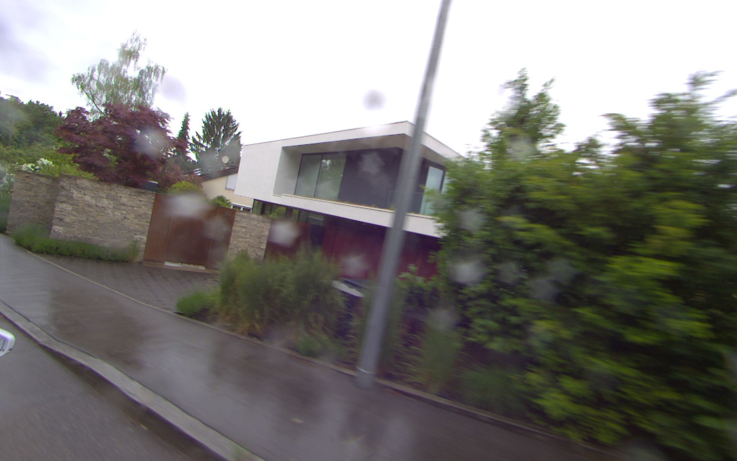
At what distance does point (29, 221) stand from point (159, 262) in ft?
17.4

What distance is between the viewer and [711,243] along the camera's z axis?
2618mm

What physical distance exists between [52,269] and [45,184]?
694cm

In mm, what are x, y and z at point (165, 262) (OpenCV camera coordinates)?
(-6309, 644, 11659)

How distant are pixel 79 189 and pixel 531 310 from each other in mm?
11819

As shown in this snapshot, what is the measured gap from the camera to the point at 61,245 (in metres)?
9.92

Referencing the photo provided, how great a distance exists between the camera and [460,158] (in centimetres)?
470

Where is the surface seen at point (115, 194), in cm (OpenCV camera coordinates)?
(-723, -127, 1074)

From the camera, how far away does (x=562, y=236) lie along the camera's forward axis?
3.34 meters

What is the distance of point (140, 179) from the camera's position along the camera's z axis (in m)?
11.3

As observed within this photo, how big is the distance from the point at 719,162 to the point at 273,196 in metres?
20.5

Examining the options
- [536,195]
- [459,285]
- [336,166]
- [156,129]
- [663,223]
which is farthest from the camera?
[336,166]

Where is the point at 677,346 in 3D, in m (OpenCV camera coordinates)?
(2.12, 0.70, 2.62)

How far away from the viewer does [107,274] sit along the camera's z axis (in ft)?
26.9

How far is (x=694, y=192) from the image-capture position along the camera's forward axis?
2804mm

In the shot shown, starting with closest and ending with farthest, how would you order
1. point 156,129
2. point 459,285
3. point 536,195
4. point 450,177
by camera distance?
point 536,195, point 450,177, point 459,285, point 156,129

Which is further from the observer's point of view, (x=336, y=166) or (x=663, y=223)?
(x=336, y=166)

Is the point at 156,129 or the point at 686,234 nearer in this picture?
the point at 686,234

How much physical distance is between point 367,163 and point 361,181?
82 cm

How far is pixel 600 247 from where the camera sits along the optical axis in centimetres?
315

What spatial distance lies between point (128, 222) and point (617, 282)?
12.2 metres

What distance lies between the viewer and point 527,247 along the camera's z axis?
3640mm

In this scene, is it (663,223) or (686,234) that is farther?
(663,223)
